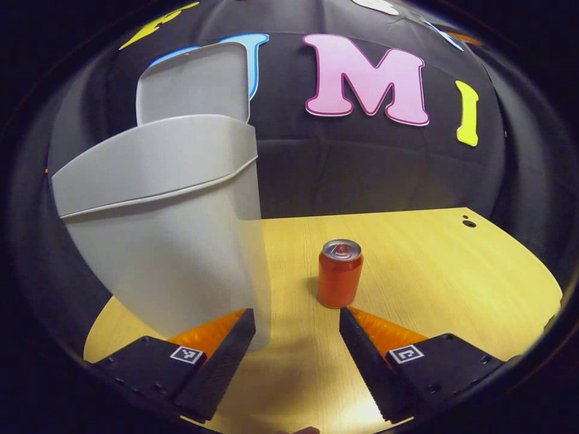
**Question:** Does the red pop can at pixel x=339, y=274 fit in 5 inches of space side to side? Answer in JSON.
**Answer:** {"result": true}

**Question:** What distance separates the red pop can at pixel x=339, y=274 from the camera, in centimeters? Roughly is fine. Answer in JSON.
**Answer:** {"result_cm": 25}

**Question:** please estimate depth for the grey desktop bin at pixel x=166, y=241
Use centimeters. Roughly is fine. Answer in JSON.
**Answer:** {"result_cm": 11}

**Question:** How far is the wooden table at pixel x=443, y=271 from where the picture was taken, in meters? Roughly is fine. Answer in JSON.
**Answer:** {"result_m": 0.33}

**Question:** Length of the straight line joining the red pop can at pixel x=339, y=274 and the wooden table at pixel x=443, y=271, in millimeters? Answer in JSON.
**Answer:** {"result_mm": 282}

